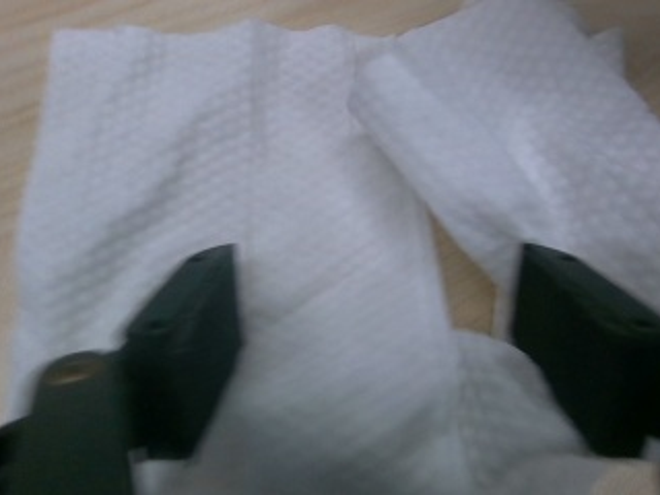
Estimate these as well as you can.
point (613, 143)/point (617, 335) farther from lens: Point (613, 143)
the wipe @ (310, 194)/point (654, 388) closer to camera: Point (654, 388)
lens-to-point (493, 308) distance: 9.8 centimeters
